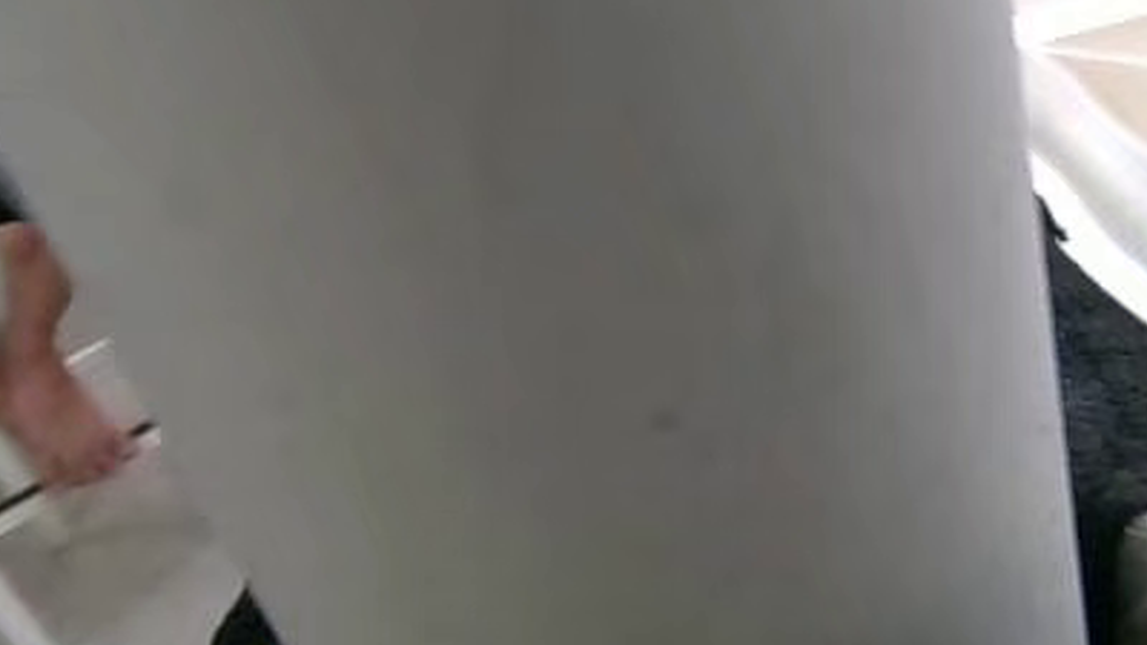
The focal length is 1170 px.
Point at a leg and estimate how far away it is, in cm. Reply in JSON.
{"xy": [595, 127], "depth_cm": 4.8}
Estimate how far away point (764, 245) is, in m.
0.052
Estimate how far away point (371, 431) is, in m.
0.055
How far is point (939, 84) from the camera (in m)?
0.054
